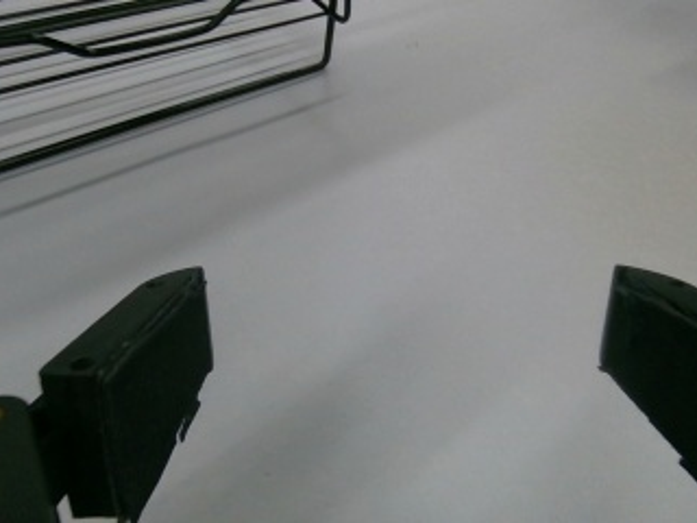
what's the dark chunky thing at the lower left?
It's one of the gripper's black fingers.

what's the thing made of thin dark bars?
It looks like part of a black wire rack or basket.

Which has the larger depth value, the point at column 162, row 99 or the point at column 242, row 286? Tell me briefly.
I'd go with the point at column 162, row 99.

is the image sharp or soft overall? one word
Soft

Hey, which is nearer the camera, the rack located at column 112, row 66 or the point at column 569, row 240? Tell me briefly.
Pretty sure it's the point at column 569, row 240.

